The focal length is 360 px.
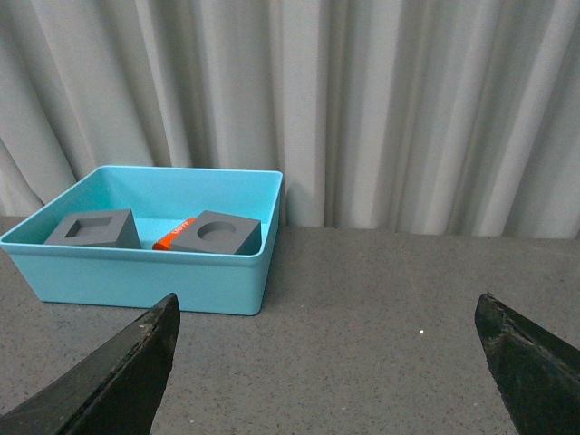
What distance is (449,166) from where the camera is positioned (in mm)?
568

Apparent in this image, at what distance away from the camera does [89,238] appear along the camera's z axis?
456mm

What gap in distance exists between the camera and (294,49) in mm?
502

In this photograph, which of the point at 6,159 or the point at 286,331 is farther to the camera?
the point at 6,159

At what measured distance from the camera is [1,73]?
533 mm

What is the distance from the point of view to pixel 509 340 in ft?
0.278

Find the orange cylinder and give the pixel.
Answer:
[171,235]

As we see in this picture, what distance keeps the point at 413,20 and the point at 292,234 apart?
0.365 m

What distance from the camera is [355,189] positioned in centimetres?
62.3

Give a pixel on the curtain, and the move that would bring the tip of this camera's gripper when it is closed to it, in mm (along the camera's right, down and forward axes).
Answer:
(408,108), offset (176, -200, 460)

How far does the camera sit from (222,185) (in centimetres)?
61.3

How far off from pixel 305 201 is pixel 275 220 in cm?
10.8

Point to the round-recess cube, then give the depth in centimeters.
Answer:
(217, 234), 49.2 centimeters

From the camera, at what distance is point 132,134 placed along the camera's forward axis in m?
0.594

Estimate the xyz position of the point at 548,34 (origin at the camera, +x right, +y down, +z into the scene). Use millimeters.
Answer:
(335, -243, 464)

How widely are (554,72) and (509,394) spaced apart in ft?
1.845

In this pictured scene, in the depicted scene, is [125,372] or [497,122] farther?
[497,122]

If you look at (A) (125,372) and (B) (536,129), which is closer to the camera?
(A) (125,372)

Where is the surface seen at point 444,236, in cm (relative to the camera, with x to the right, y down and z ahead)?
(26.4, 2.6, 61.6)

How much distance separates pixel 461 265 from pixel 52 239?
1.884 feet

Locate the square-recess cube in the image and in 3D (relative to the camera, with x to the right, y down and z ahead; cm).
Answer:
(95,228), at (-27.4, 1.0, 50.4)

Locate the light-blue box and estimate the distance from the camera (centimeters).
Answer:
(153,277), 42.8 centimeters
